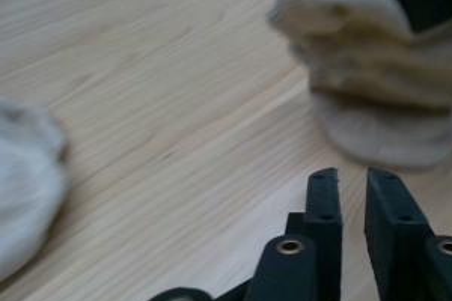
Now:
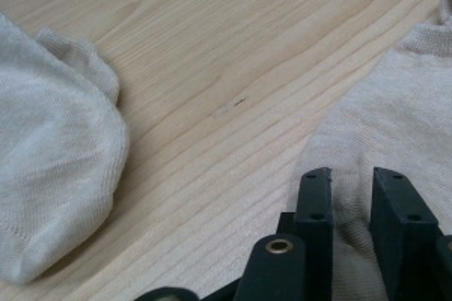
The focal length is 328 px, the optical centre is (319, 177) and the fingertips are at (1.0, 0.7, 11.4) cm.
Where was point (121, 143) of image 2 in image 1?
[58, 191]
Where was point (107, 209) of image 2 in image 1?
[36, 249]
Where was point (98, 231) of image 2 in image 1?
[24, 268]
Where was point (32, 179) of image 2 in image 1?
out of view
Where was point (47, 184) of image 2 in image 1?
out of view
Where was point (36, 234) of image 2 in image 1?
out of view
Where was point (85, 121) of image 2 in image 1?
[26, 172]
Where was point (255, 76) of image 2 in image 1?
[183, 135]
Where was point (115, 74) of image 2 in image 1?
[61, 134]
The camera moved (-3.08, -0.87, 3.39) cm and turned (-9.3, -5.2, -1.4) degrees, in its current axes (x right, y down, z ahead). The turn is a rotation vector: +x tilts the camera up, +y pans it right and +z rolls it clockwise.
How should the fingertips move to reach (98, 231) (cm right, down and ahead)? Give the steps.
In image 1: (24, 268)
Lens distortion: small
Without the rotation = (24, 268) rotated by (9.3, 5.2, 1.4) degrees = (80, 202)
Parallax in y = 202 - 231 = -29 px
Pixels from centre = 202 - 177 = 25 px
Depth = (focal length * move down - pixels from centre * move ahead) / parallax = (328 * (-0.87) - 25 * 3.39) / (-29) = (-285.36 - 84.75) / (-29) = -370.11 / (-29) = 12.8 cm
Right of the camera = (x - centre x) * depth / focal length = (98 - 319) * 12.8 / 328 = -8.6 cm
Down from the camera = (y - centre y) * depth / focal length = (231 - 177) * 12.8 / 328 = 2.1 cm
Offset = (right, down, depth) - fingertips = (-8.6, 2.1, 12.8) - (1.0, 0.7, 11.4) = (-9.6, 1.4, 1.4) cm
Would closing now pinch that exact spot? no
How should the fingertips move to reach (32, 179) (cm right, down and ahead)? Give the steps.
In image 1: out of view, so can't triangulate
Estimated depth ≈ 11.8 cm
Right of the camera ≈ -10.5 cm
Down from the camera ≈ 0.1 cm
Offset = (right, down, depth) - fingertips = (-10.5, 0.1, 11.8) - (1.0, 0.7, 11.4) = (-11.5, -0.6, 0.4) cm
Would closing now pinch that exact spot? no
